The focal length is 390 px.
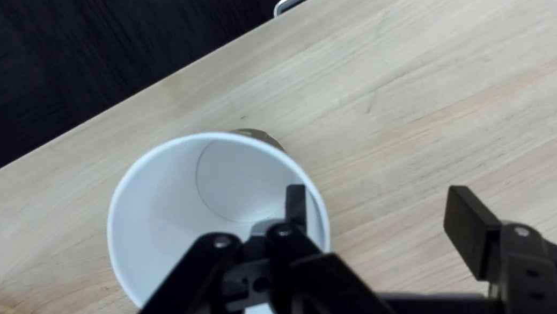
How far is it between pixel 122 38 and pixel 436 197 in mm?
1069

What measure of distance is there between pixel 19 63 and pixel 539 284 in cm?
134.2

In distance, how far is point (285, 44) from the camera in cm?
24.6

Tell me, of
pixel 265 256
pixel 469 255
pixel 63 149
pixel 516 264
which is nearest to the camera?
pixel 516 264

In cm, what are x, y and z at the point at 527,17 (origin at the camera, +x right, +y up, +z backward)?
(15.4, 8.6, -23.6)

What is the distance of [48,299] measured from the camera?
11.55 inches

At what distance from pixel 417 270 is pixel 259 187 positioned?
0.13 m

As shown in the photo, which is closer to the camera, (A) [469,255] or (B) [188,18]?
(A) [469,255]

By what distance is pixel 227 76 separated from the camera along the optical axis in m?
0.25

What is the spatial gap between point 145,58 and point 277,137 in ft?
3.21

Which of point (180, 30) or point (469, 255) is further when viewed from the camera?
point (180, 30)

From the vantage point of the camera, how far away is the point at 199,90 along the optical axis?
25.4 cm

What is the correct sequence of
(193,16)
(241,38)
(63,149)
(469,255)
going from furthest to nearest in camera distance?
1. (193,16)
2. (63,149)
3. (241,38)
4. (469,255)

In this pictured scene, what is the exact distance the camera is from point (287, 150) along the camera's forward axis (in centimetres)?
26.0

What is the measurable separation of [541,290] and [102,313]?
0.29 metres

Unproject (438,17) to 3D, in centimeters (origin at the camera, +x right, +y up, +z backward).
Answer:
(9.9, 8.6, -23.8)

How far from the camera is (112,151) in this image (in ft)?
0.87

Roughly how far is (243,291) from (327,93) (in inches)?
6.44

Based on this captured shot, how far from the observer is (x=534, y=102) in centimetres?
24.6

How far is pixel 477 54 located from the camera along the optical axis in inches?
9.52

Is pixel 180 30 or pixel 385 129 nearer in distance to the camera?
pixel 385 129

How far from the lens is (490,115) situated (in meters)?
0.25

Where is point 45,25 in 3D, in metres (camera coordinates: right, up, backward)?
(-0.625, 0.353, -1.122)
